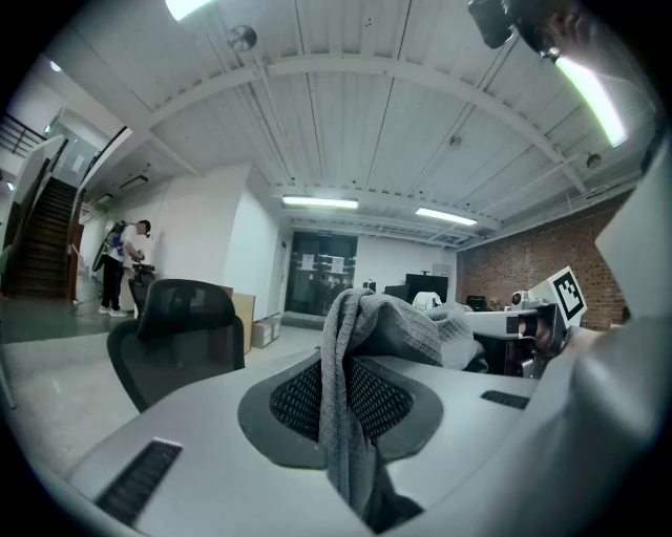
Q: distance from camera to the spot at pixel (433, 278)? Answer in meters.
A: 3.95
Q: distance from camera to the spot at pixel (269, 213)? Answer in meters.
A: 2.90
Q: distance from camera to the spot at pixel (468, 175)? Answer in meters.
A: 1.71
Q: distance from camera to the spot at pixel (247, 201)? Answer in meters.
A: 2.13
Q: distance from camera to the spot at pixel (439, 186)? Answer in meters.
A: 2.14
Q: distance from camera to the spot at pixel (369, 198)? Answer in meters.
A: 2.68
